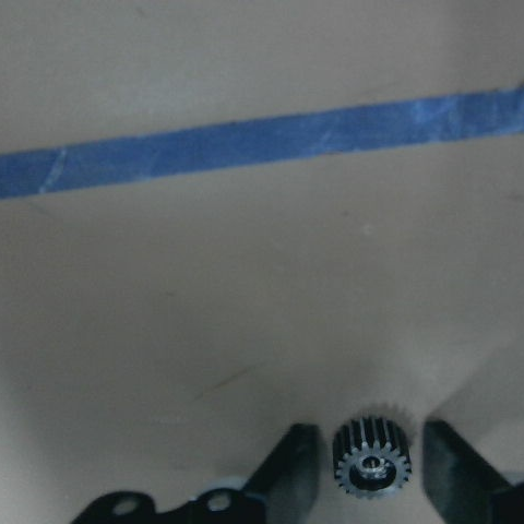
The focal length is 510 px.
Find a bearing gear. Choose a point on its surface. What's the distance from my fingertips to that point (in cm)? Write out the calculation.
Where the fingertips would meet: pixel (367, 445), depth ≈ 16.0 cm
Bearing gear: pixel (370, 447), depth ≈ 13.8 cm
Ahead = object depth − fingertip depth = 13.8 − 16.0 = -2.2 cm
Right of the fingertips ≈ -0.1 cm
Down from the fingertips ≈ -0.7 cm
Total distance = √(ahead² + right² + down²) = √((-2.2)² + (-0.1)² + (-0.7)²) = 2.3 cm
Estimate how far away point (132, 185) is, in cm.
11.8
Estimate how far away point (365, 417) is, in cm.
14.6
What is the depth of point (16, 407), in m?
0.142
